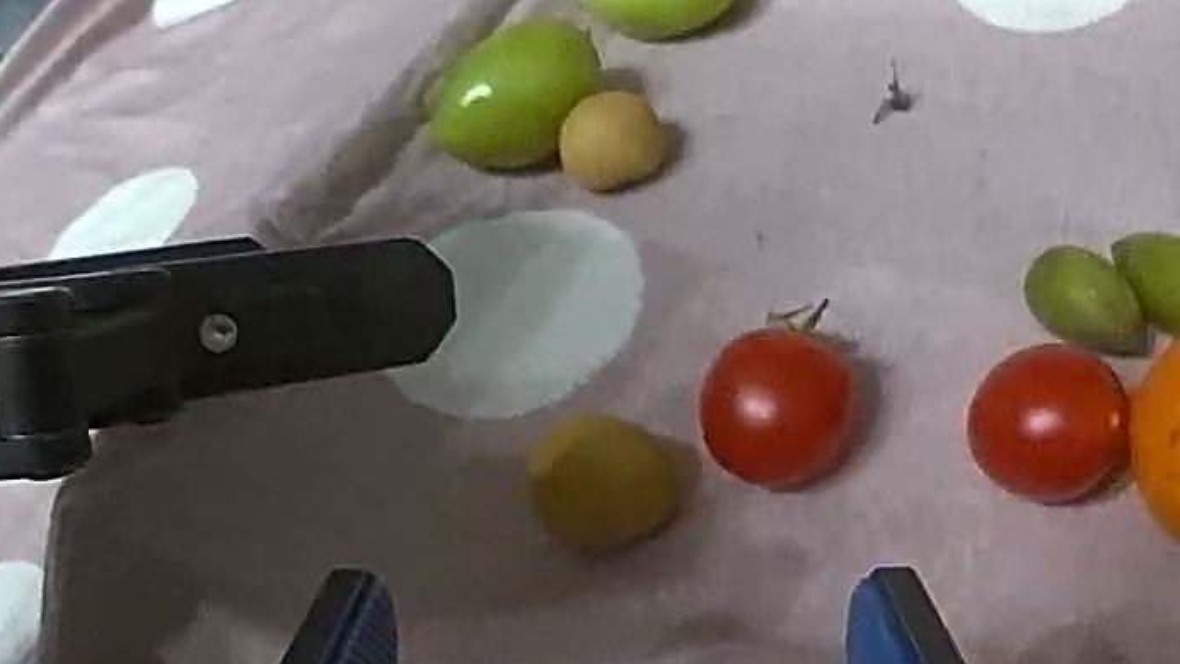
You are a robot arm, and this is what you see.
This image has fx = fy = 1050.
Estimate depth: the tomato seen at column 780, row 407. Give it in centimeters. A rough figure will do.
approx. 19 centimeters
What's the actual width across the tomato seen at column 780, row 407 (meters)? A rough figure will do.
approx. 0.03 meters
